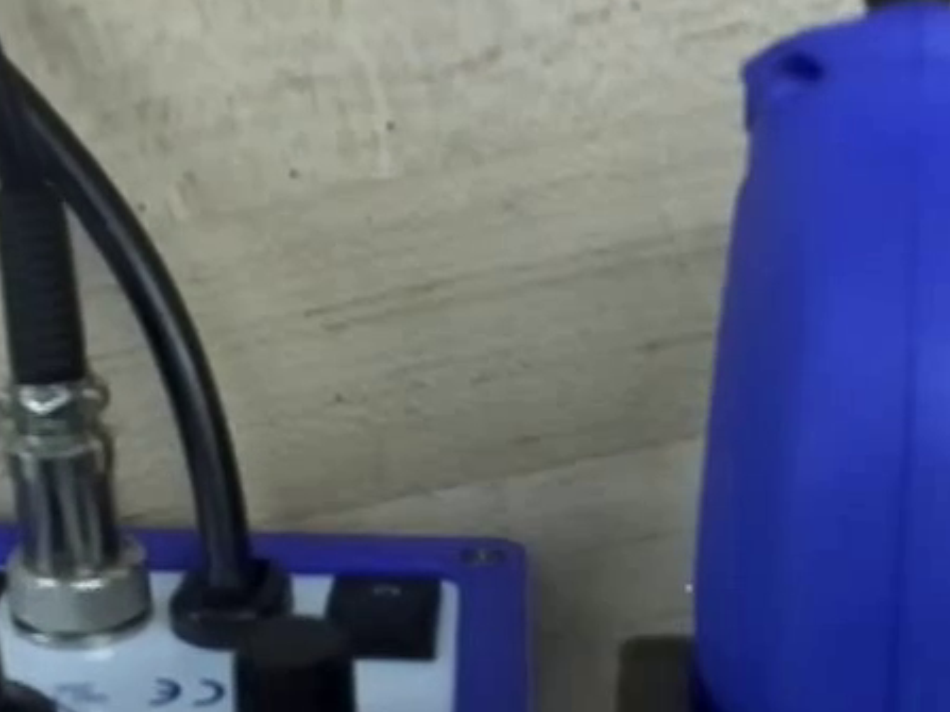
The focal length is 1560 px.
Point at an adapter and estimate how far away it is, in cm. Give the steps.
Pixel: (66, 521)
Edges: (54, 385), (84, 640)
Apparent size = √((84 - 54)² + (640 - 385)²) = 257 px
True size ≈ 3.3 cm
Depth = focal length · true size / apparent size = 1560 · 3.3 / 257 = 20.0 cm
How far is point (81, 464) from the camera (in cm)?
19.1
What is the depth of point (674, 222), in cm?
21.7
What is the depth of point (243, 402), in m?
0.227
